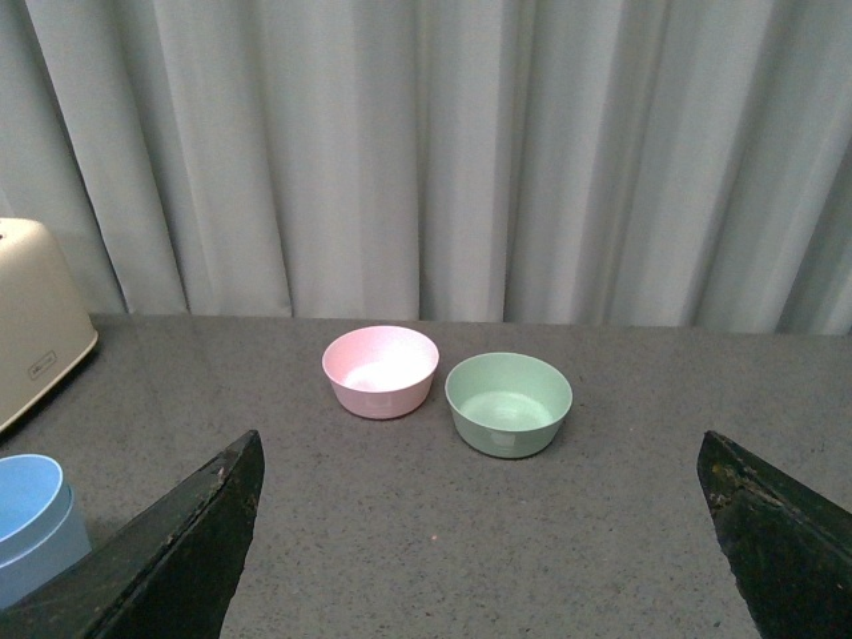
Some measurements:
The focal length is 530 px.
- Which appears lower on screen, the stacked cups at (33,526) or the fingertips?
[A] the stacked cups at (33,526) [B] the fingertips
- [A] the stacked cups at (33,526)
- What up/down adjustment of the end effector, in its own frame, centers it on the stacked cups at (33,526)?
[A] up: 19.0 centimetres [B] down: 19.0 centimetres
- [B] down: 19.0 centimetres
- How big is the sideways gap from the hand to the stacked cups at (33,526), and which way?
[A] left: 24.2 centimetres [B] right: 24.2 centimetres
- [A] left: 24.2 centimetres
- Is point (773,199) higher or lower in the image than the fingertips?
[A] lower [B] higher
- [B] higher
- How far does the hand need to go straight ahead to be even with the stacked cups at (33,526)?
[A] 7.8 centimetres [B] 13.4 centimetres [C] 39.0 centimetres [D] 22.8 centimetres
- [B] 13.4 centimetres
